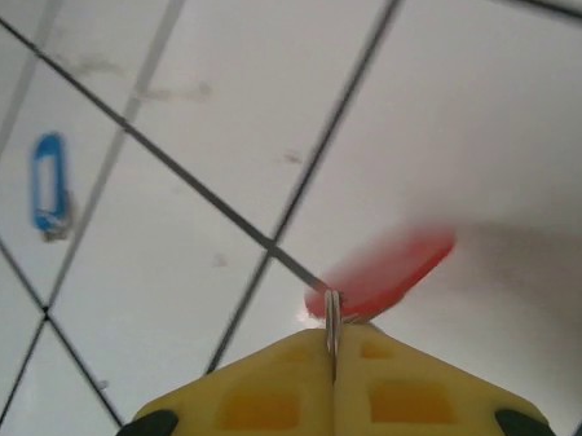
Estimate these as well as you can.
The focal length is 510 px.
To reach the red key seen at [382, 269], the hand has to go right.
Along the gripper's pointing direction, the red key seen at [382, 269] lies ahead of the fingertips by five centimetres.
